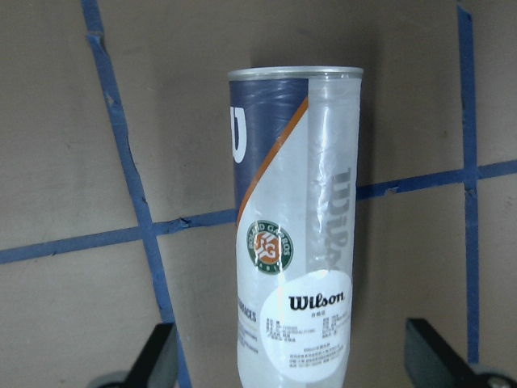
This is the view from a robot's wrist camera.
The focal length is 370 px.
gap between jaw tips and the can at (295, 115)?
102 mm in a straight line.
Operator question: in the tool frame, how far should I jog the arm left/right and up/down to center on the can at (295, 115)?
Move the gripper 5 mm right and 95 mm up.
